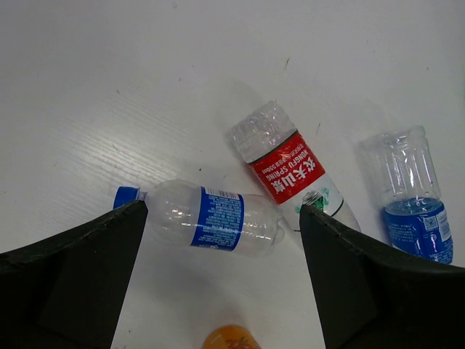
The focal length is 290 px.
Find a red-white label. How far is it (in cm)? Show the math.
Position in the image: (291, 167)
Opposite edges: (264, 185), (312, 152)
Apparent size = sqrt((312 - 264)^2 + (185 - 152)^2) = 58 px
Actual size: about 5.6 cm
Depth = focal length * actual size / apparent size = 290 * 5.6 / 58 = 28.0 cm
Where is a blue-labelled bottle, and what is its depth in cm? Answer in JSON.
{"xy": [402, 174], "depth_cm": 33.5}
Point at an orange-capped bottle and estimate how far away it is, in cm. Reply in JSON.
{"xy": [228, 337], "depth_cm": 28.0}
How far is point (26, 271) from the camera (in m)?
0.064
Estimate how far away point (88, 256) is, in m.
0.092
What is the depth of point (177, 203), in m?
0.260
